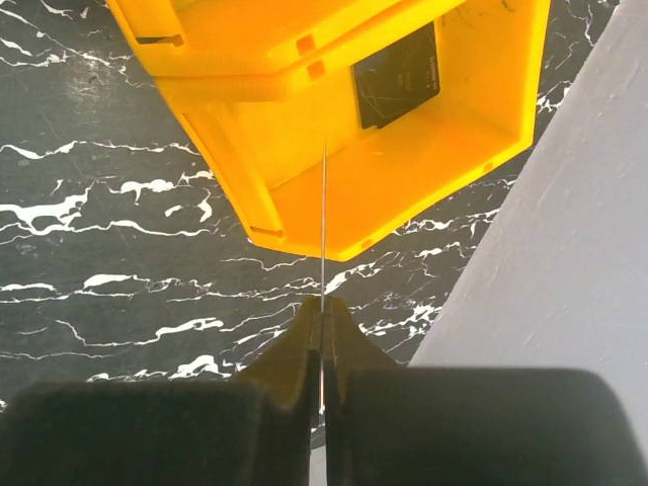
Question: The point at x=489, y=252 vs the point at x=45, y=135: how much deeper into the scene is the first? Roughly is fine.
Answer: 10 inches.

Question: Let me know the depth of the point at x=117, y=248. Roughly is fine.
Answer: 11 inches.

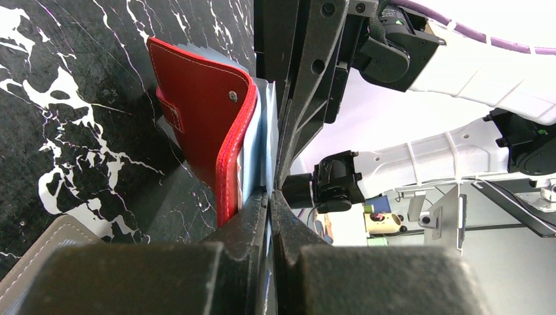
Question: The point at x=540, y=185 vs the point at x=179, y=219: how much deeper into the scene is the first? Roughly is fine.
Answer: 20 inches.

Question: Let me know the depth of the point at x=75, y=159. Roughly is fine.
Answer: 6 inches.

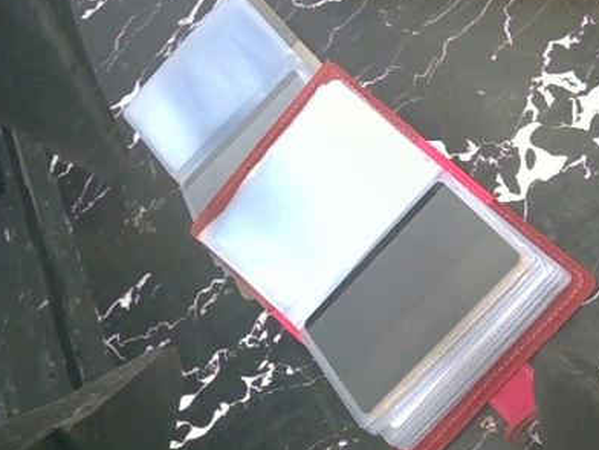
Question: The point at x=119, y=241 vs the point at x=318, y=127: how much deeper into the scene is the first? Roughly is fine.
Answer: 4 inches.

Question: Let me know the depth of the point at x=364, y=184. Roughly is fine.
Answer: 11 inches.

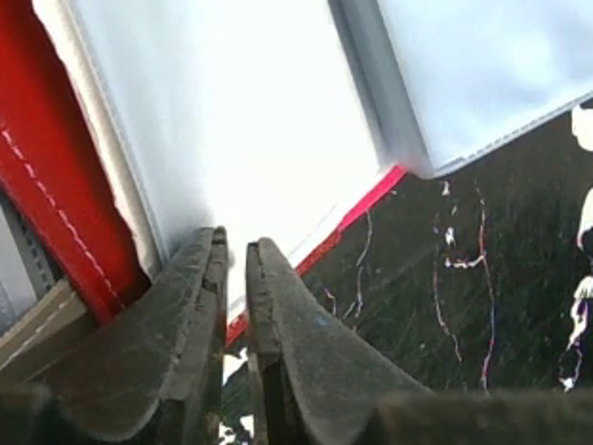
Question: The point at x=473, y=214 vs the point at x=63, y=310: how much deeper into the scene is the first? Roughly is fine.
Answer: 4 inches.

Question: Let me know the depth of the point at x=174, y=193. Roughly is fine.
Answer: 5 inches.

